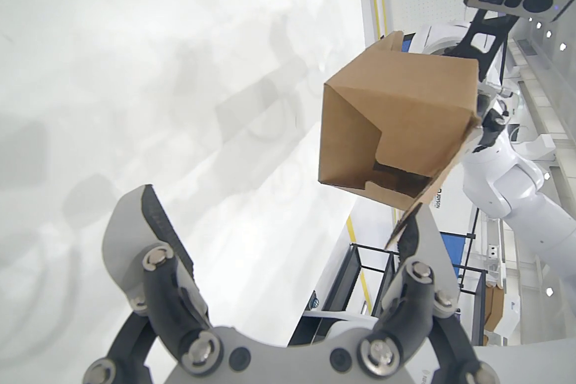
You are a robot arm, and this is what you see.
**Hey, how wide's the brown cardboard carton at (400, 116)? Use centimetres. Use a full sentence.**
The true width of the brown cardboard carton at (400, 116) is 8.1 centimetres.

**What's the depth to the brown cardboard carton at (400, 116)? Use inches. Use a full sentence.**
From the lens, the brown cardboard carton at (400, 116) is about 4.9 inches away.

